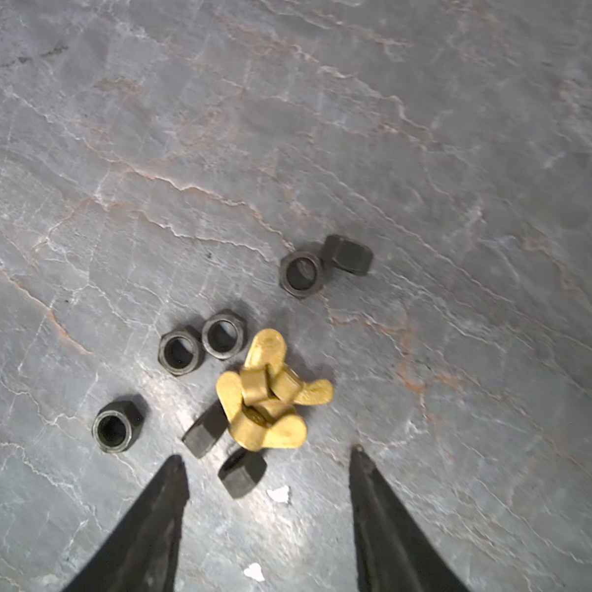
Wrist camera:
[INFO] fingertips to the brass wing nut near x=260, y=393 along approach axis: 6 cm
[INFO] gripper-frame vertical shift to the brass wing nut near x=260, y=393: down 2 cm
